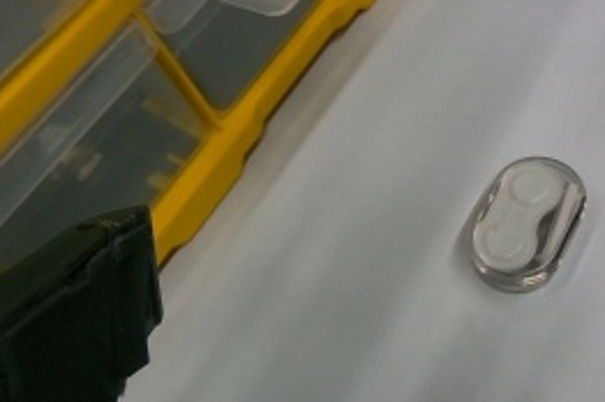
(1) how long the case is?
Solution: approx. 0.066 metres
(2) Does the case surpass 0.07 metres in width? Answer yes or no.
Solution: no
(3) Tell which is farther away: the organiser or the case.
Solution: the organiser
